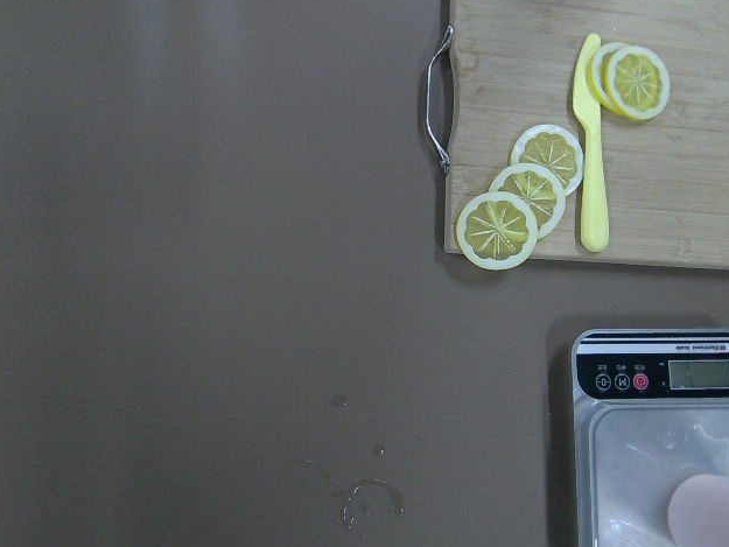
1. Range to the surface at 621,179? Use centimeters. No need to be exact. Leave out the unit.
42
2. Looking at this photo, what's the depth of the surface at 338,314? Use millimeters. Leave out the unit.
401
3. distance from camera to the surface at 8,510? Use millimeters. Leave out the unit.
364
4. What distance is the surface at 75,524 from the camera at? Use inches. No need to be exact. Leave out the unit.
14
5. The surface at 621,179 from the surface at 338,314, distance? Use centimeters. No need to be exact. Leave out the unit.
24
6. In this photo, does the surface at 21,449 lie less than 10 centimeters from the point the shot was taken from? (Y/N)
N
